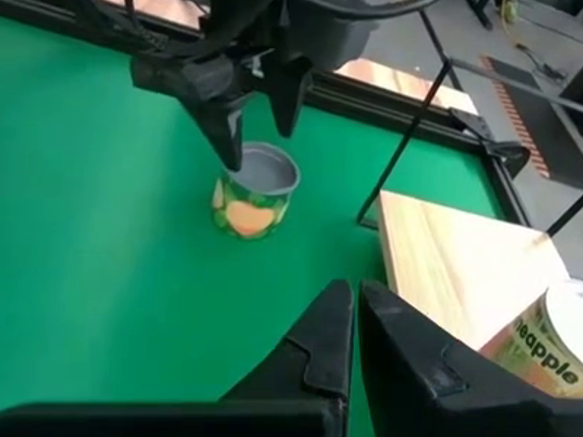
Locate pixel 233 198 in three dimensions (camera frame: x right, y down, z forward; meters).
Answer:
(-0.046, -0.016, 0.384)

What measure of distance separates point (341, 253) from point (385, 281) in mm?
47

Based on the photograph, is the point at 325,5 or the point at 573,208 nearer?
the point at 325,5

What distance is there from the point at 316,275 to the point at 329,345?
33.7 cm

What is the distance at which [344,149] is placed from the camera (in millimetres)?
558

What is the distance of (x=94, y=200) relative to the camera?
0.391 meters

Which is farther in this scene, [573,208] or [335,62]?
[573,208]

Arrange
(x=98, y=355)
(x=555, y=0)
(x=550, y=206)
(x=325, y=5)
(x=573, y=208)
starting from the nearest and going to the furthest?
(x=325, y=5) → (x=98, y=355) → (x=573, y=208) → (x=550, y=206) → (x=555, y=0)

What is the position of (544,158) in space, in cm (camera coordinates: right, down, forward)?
(148.2, -35.1, 270.3)

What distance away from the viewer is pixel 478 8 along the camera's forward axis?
4.459 meters

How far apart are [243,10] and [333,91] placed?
1.116ft

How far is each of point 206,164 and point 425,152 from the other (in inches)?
11.74

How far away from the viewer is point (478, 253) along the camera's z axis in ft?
1.389

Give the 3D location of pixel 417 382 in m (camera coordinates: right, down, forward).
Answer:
(0.017, 0.022, 0.063)

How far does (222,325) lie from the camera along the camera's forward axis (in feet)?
1.139

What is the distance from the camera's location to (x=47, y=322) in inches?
12.22

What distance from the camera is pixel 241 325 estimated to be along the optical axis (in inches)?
13.85

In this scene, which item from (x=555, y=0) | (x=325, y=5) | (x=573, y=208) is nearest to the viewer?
(x=325, y=5)

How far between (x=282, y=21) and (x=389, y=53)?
2.954 meters

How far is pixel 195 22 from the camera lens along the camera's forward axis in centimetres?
64.0

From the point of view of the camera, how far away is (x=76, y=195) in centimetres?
38.9

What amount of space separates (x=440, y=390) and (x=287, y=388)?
0.019 meters

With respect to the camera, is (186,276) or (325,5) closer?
(325,5)
